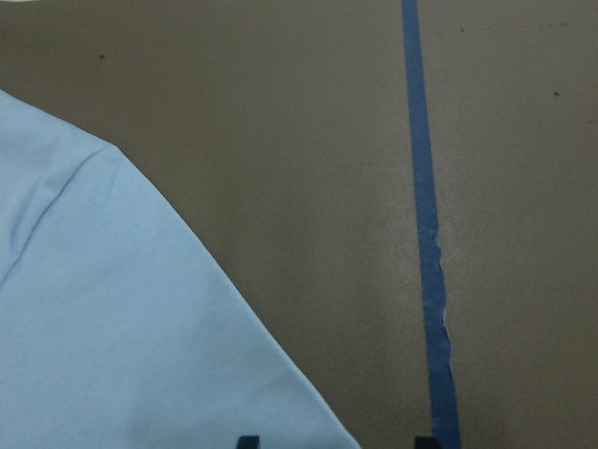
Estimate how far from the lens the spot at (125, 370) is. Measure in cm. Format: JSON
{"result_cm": 19.3}
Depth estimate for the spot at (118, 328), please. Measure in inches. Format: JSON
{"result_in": 8.0}
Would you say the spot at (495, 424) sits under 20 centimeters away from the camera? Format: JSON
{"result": true}
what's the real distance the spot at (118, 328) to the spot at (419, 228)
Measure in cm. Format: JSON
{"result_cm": 15.1}
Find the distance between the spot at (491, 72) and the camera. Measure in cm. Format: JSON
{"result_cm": 25.6}
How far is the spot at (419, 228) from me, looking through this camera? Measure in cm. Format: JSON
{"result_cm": 21.1}
